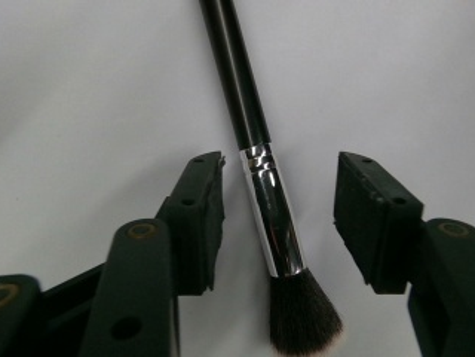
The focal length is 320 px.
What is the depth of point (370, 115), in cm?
13.1
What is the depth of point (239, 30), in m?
0.113
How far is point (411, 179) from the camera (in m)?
0.134
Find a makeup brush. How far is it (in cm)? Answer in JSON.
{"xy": [306, 325], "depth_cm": 10.7}
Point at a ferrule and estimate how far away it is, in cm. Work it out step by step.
Position in the image: (267, 189)
Opposite edges: (254, 145), (289, 275)
Size in pixels = sqrt((289 - 254)^2 + (275 - 145)^2) = 135 px
True size: about 4.6 cm
Distance from the camera = focal length * true size / size in pixels = 320 * 4.6 / 135 = 10.9 cm
